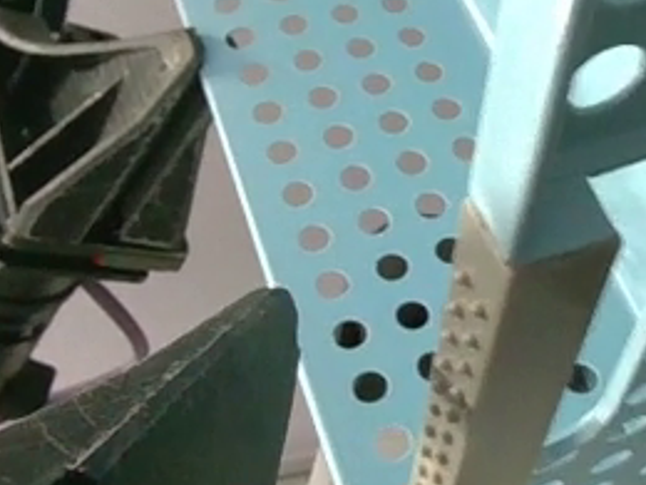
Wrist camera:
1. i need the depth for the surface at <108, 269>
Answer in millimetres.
369 millimetres
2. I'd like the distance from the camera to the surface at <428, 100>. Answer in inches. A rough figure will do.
12 inches
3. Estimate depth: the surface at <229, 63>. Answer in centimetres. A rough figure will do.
31 centimetres
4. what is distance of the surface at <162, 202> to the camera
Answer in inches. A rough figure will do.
14 inches
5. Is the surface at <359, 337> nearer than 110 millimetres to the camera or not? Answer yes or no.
no
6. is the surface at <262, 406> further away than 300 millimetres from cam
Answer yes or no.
no
